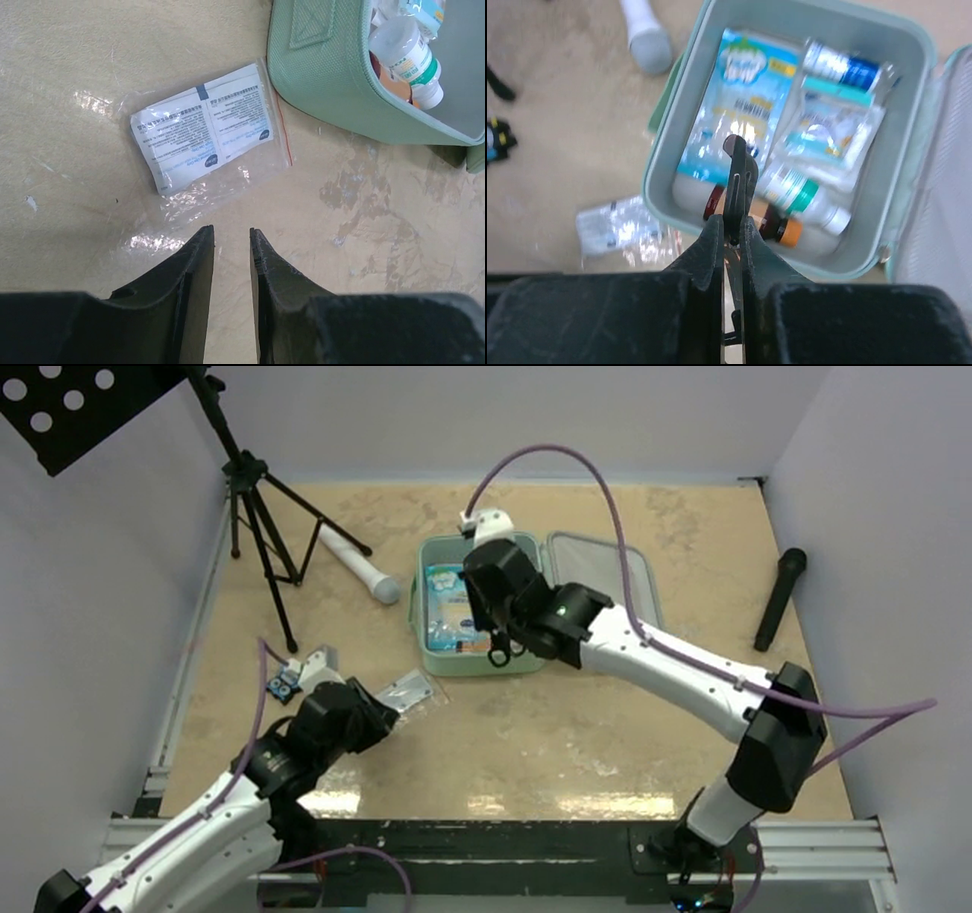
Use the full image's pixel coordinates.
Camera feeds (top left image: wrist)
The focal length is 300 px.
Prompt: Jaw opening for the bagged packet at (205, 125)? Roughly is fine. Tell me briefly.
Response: That'd be about 3 in.

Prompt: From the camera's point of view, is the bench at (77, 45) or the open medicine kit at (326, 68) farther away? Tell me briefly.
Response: The open medicine kit is further.

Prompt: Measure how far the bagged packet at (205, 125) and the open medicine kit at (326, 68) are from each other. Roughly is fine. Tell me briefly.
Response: Estimated: 3 in.

